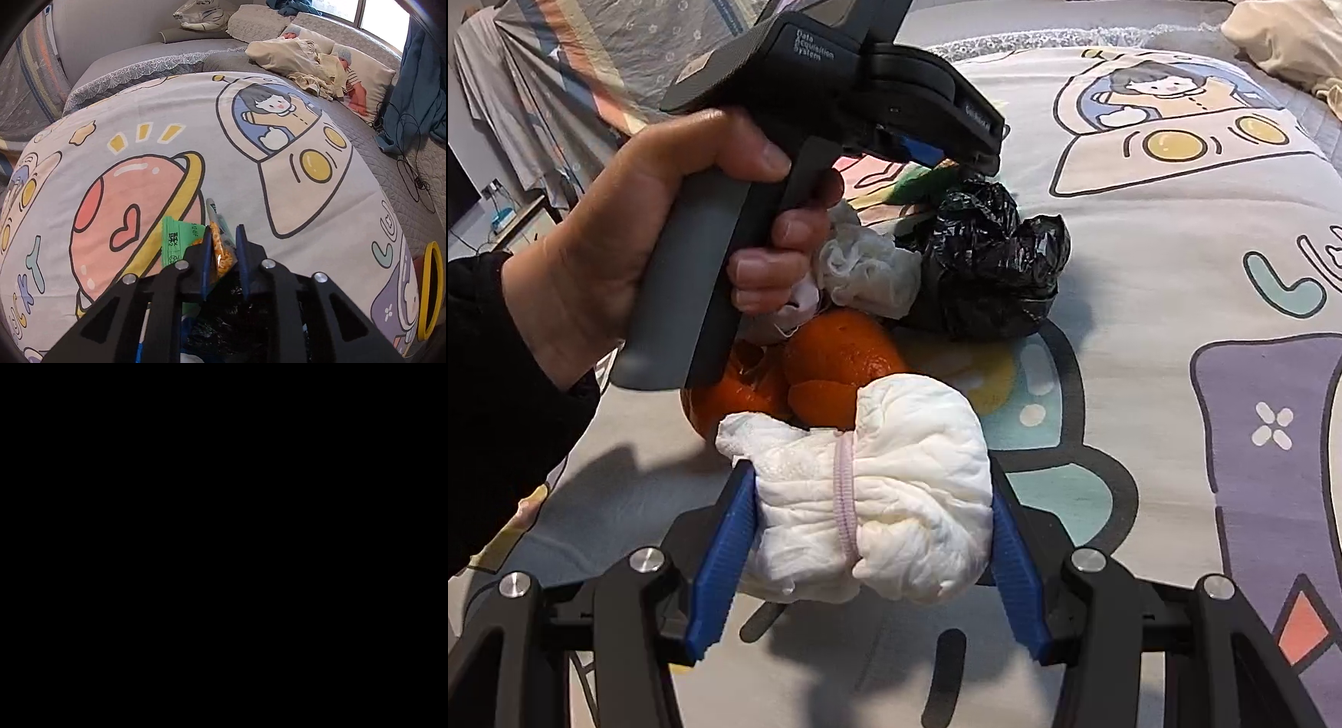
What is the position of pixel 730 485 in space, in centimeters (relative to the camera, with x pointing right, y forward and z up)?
(-3.8, 10.3, -2.9)

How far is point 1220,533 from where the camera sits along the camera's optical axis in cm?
11.2

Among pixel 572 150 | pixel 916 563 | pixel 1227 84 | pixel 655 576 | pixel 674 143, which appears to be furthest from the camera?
pixel 572 150

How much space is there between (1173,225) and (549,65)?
2.723m

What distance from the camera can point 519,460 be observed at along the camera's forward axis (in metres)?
0.158

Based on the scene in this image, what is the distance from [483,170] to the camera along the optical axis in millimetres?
1947

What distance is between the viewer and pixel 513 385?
143 mm

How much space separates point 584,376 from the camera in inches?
6.86

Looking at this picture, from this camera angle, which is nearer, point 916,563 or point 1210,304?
point 916,563

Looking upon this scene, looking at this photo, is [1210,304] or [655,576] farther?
[1210,304]

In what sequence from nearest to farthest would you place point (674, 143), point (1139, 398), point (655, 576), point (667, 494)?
point (655, 576) < point (674, 143) < point (1139, 398) < point (667, 494)

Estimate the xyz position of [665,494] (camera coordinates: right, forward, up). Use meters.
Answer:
(-0.104, 0.191, -0.061)

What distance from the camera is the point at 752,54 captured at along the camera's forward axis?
111mm

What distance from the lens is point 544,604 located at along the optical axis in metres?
0.059

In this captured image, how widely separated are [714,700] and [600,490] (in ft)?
0.442

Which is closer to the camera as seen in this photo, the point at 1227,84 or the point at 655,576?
the point at 655,576

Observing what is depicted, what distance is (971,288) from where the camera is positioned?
0.175m

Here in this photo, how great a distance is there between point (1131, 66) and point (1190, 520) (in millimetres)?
440

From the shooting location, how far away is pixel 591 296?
14.7 centimetres

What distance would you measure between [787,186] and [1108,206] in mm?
176

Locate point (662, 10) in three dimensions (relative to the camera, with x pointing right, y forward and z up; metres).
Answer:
(-0.957, 1.377, 1.483)

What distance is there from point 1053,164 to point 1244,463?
0.224 metres

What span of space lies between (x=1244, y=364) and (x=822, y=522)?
16.0 centimetres
